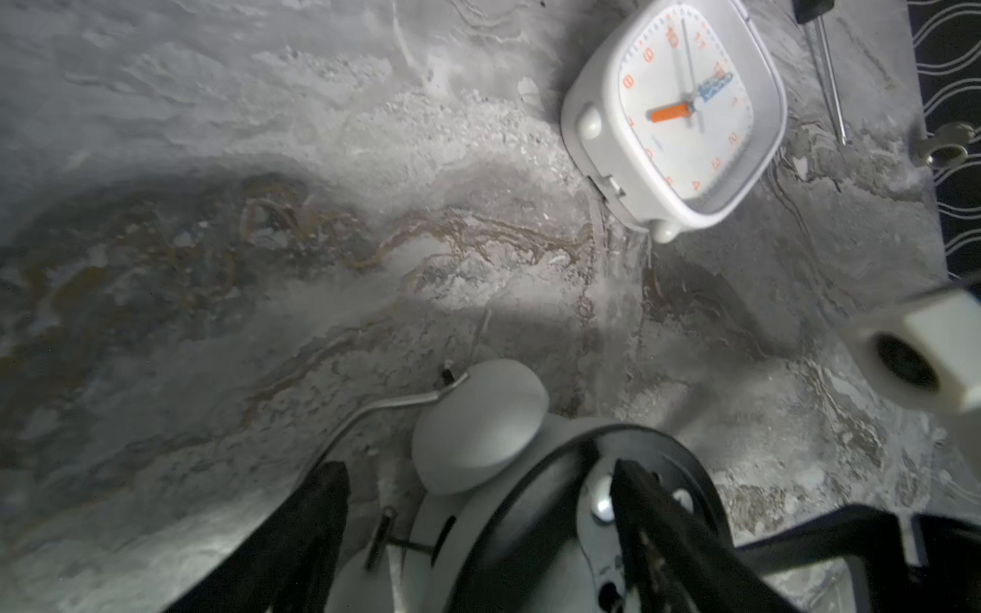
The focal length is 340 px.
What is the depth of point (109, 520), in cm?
9.6
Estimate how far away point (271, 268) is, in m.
0.116
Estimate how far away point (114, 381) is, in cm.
9.8
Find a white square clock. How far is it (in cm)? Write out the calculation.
Position in the image: (676, 98)
Opposite edges: (617, 28), (743, 197)
Size in pixels = sqrt((743 - 617)^2 + (197 - 28)^2) = 211 px
Actual size ≈ 9.1 cm
Distance from the camera = focal length * actual size / size in pixels = 340 * 9.1 / 211 = 14.7 cm
